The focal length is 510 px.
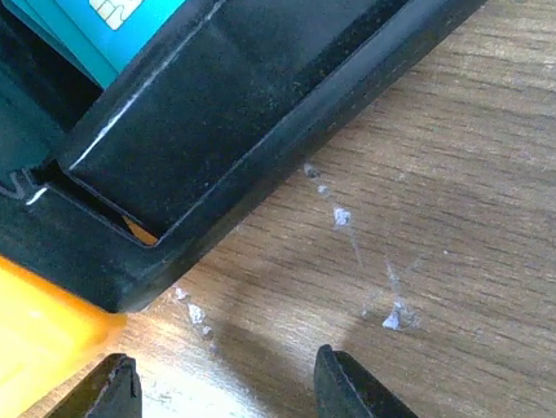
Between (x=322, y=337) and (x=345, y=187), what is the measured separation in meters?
0.030

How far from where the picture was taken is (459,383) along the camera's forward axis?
0.302ft

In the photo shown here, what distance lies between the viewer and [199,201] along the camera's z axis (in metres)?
0.073

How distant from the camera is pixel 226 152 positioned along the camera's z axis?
72 mm

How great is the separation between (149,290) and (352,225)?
0.042 meters

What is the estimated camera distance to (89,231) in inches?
2.76

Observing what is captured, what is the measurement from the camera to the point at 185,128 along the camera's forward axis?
0.227ft

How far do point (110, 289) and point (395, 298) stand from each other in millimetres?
52

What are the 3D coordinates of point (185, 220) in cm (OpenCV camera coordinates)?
(-1.4, 0.2, 7.4)

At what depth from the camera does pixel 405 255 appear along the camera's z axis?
0.097m

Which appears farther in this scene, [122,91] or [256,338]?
[256,338]

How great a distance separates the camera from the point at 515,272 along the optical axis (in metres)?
0.090

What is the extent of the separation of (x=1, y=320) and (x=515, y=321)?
84 millimetres

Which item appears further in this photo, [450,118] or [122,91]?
[450,118]

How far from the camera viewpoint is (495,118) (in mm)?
93

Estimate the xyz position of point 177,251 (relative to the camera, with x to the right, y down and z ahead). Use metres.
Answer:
(-0.015, 0.006, 0.076)

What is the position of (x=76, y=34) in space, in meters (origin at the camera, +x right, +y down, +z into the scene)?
(-0.040, -0.035, 0.098)

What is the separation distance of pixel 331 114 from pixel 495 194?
0.127 feet

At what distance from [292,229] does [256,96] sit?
4.1 cm

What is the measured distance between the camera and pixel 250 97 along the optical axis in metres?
0.069

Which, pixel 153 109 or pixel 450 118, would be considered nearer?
pixel 153 109
